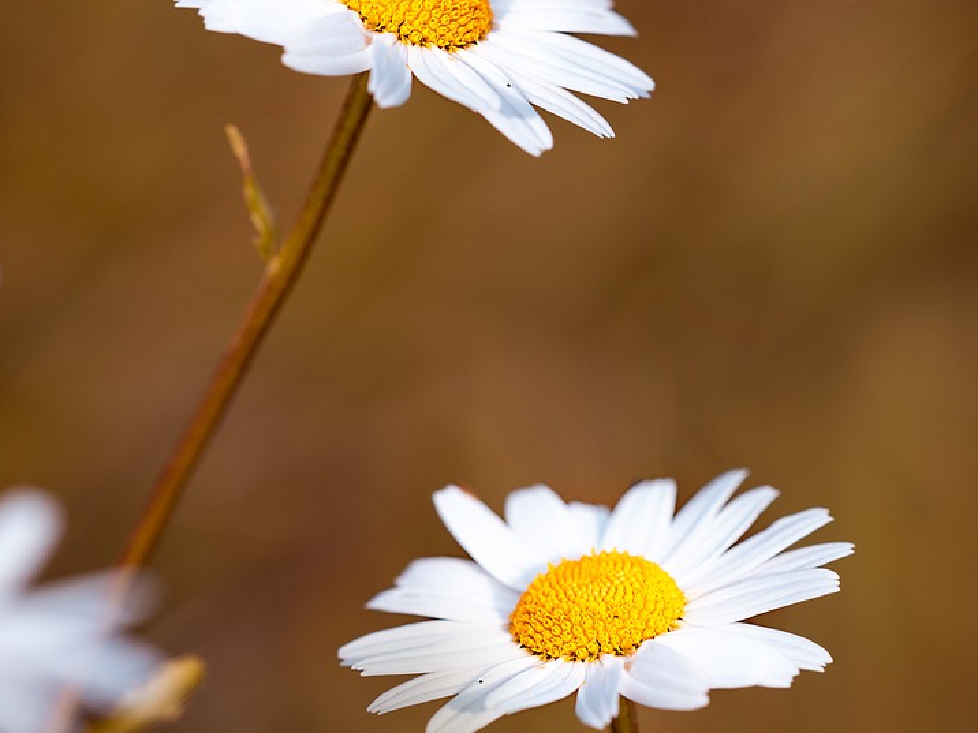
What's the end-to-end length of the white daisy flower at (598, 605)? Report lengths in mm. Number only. 47
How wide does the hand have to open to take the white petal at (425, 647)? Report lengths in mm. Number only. 4
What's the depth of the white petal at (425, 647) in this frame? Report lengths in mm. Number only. 211
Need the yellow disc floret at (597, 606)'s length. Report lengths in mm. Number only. 16
